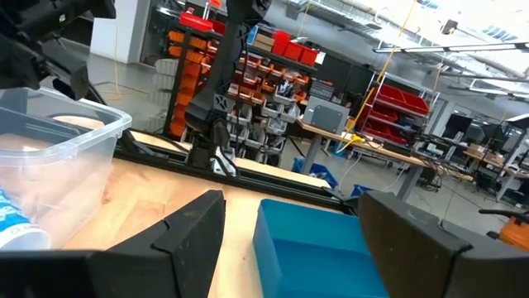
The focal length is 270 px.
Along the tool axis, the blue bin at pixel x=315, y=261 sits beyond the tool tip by 0.240 m.
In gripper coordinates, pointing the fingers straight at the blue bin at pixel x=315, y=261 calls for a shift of 0.069 m to the right and 0.258 m down.
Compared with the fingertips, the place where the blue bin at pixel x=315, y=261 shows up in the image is lower.
